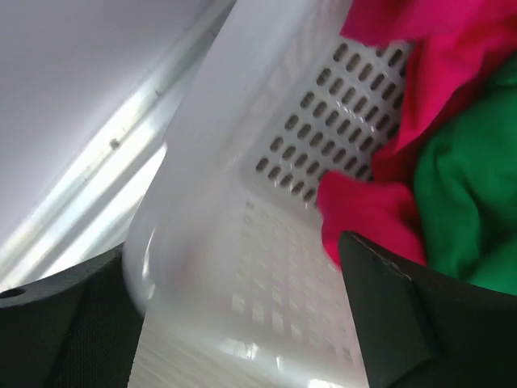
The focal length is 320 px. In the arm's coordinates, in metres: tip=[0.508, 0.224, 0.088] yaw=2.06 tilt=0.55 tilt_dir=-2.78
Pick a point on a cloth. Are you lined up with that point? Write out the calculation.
Cloth: at (465, 175)
Spot straight below the gripper: (244, 189)
Error right in the image ~ 0.119 m
Error up in the image ~ 0.021 m
Image right, in the arm's axes = (cos(yaw), sin(yaw)) = (cos(2.06), sin(2.06)) = (-0.470, 0.883)
Image up, in the arm's axes = (-sin(yaw), cos(yaw)) = (-0.883, -0.470)
Move = error right * image right + error up * image up = 0.119 * (-0.470, 0.883) + 0.021 * (-0.883, -0.470) = (-0.074, 0.095) m
Goal = tip + move = (0.508, 0.224) + (-0.074, 0.095) = (0.434, 0.319) m
Distance to move = sqrt((-0.074)**2 + 0.095**2) = 0.120 m
Lined up (within 0.02 m)? 0.120 >= 0.02, so no
